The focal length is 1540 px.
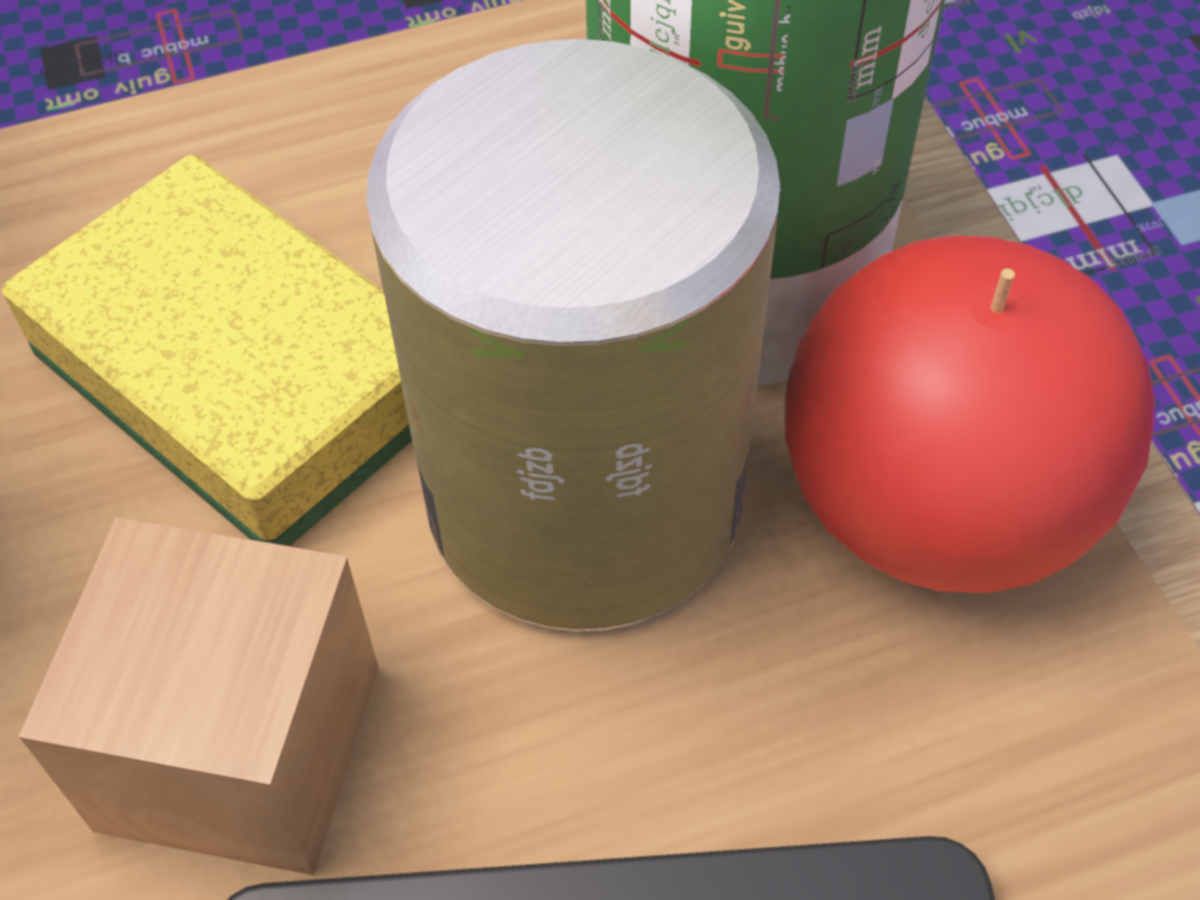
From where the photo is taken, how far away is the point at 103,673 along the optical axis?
287mm

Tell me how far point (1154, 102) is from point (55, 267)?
1.212m

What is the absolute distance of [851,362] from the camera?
0.310 metres

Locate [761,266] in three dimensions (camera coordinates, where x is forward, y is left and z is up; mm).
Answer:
(272, -28, 32)

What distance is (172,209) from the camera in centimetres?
38.2

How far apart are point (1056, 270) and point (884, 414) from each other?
0.049 m

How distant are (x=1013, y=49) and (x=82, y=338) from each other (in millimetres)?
1219

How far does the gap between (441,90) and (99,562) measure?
0.370 ft

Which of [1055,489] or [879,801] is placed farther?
[879,801]

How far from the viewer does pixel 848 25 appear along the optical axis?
0.293m

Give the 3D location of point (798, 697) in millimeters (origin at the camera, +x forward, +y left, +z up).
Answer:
(335, -43, -54)

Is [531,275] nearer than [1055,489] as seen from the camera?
Yes

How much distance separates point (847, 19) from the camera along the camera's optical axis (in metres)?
0.291

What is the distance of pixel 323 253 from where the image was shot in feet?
1.225

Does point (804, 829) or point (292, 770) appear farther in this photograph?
point (804, 829)

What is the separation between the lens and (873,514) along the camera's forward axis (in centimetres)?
31.1

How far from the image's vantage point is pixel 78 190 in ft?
1.390

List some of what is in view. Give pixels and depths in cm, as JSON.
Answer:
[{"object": "cube", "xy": [207, 695], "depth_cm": 28.4}, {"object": "sponge", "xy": [223, 348], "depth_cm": 35.7}]
